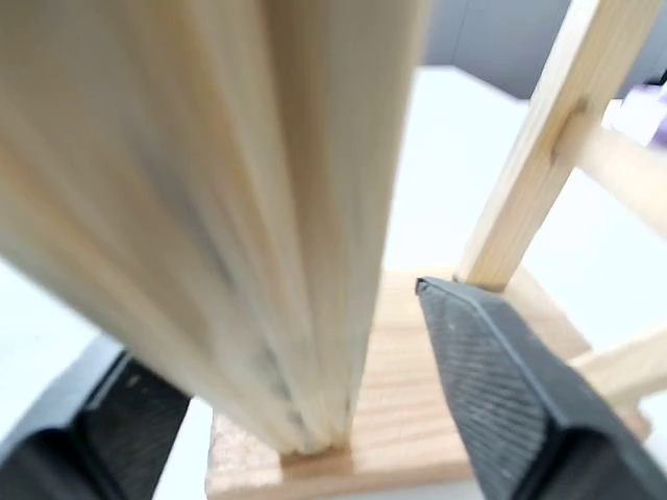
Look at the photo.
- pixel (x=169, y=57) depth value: 3 cm
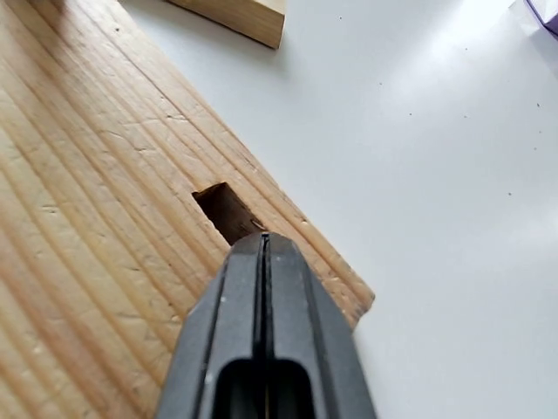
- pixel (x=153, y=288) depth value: 8 cm
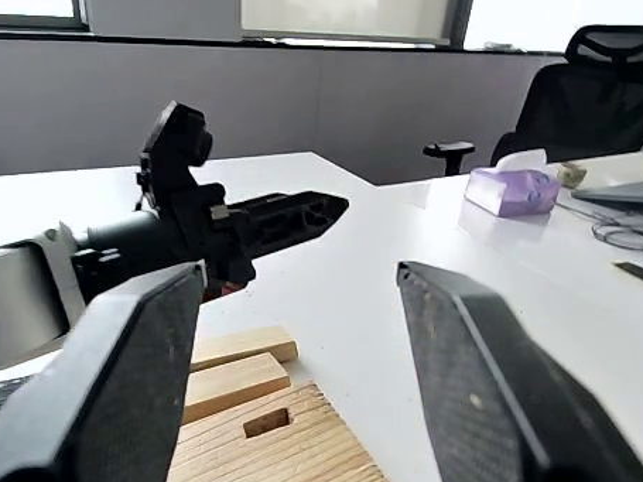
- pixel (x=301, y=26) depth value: 162 cm
